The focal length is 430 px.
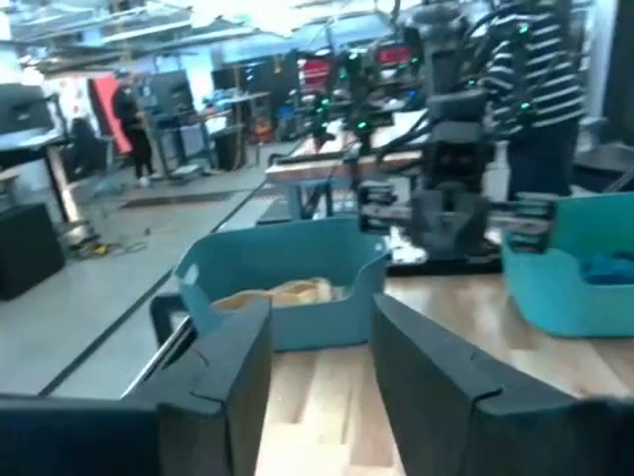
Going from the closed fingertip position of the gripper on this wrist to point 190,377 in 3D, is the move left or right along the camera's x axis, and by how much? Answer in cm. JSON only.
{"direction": "left", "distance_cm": 2.1}

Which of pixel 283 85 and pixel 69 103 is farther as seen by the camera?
pixel 283 85

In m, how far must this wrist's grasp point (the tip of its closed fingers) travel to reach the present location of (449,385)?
0.05

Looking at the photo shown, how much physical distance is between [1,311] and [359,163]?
2.78 metres

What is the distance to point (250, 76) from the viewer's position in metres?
5.22

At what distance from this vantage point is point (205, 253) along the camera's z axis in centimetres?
64.3

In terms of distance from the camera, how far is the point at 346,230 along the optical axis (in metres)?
0.66

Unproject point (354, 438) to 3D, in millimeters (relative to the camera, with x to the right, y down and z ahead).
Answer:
(35, 191, 408)

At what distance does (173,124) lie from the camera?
5158 millimetres

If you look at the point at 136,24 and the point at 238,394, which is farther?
the point at 136,24

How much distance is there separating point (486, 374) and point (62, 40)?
5.91 meters

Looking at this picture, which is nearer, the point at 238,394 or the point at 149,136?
the point at 238,394

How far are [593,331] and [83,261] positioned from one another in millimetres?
3901

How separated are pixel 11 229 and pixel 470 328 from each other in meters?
3.48

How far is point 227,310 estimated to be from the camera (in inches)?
21.97

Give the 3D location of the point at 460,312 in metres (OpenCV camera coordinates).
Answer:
(0.194, 0.102, 0.595)

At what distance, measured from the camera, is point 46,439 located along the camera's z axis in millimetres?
34

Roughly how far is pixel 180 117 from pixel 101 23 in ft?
4.43

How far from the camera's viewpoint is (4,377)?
2085 millimetres

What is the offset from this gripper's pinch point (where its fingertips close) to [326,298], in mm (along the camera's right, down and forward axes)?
(10, 62, 475)

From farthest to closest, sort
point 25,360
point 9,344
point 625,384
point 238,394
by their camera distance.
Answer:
point 9,344
point 25,360
point 625,384
point 238,394

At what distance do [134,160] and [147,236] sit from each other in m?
1.53

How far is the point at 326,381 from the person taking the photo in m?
0.49

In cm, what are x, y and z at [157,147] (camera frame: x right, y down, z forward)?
(-196.4, -111.5, 514.7)

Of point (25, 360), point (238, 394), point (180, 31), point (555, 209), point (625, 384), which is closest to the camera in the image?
point (238, 394)

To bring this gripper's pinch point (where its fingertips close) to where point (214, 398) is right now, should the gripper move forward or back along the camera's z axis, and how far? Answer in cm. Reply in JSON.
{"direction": "back", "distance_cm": 5.3}

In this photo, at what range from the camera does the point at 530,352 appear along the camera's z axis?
1.647ft
